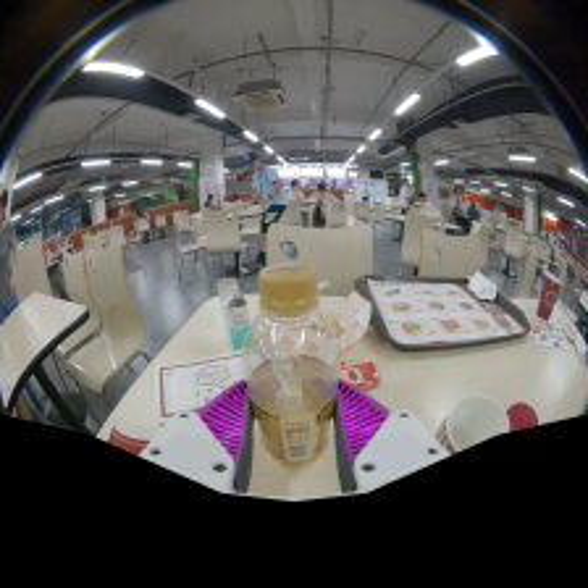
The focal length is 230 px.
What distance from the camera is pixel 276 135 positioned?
19.697 ft

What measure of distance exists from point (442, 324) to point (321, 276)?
421mm

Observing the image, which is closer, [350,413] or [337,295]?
[350,413]

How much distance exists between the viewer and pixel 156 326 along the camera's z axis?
1.862 m

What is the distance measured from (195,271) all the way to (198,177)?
13.682ft

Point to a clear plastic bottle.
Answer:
[290, 363]

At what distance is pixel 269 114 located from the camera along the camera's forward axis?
4515 millimetres

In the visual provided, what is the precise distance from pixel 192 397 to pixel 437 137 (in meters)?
7.313

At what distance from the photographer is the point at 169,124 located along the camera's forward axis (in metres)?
3.819

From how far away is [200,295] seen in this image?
2.465m

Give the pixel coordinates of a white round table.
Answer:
[500, 374]

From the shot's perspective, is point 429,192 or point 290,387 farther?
point 429,192

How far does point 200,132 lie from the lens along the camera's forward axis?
16.050 ft

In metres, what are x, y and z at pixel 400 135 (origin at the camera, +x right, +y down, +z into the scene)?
(2.902, -4.360, 4.689)

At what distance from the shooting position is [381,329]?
34.1cm

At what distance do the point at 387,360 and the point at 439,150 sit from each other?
8004mm

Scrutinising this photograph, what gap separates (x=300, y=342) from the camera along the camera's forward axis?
97 mm

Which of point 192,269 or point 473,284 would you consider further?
point 192,269

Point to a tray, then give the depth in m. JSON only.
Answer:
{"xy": [439, 318], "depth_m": 0.379}

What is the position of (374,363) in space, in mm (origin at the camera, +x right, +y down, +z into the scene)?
(106, 95, 286)
